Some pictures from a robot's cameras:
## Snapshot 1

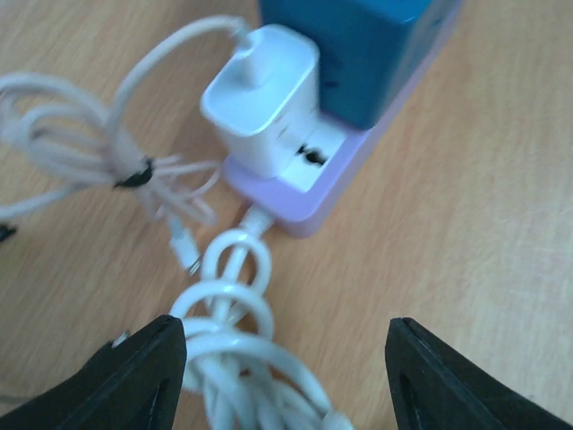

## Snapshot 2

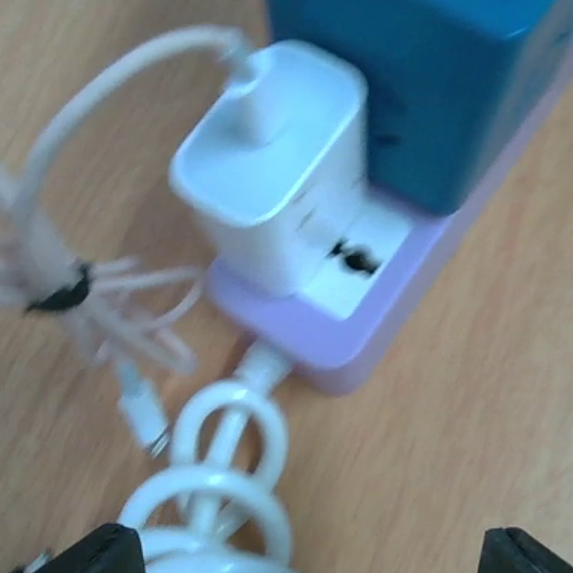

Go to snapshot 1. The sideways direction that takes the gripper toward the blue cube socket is right.
